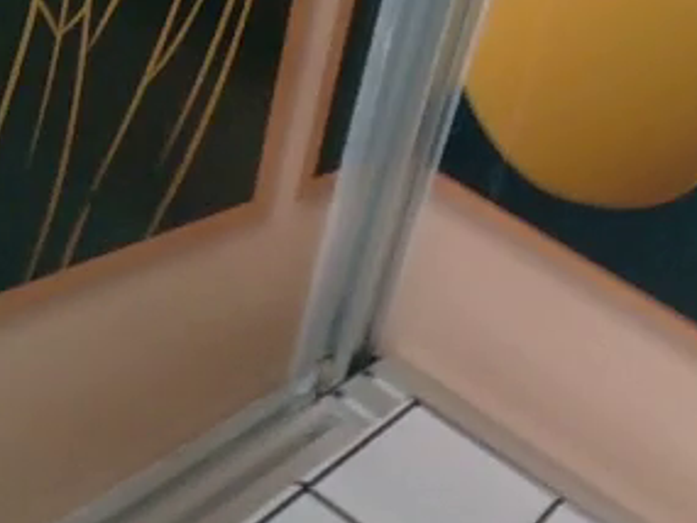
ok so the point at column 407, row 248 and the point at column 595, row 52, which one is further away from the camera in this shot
The point at column 407, row 248

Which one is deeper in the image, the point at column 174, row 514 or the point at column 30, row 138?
The point at column 174, row 514

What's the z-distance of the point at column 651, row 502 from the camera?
0.519 metres

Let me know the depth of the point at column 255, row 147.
0.465 metres

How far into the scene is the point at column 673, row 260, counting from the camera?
0.471 metres

